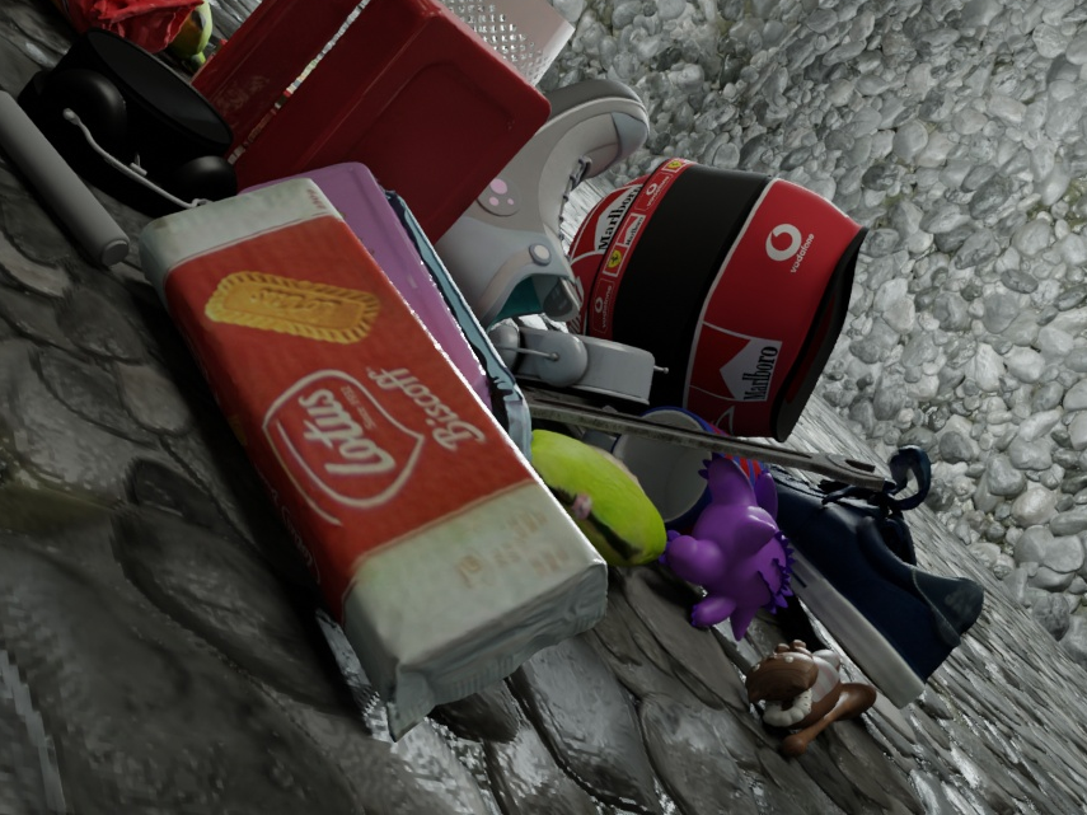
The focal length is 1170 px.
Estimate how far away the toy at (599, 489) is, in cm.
61.1
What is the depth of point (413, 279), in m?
0.497
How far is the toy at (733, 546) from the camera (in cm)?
66.2
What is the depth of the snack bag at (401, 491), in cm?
40.6
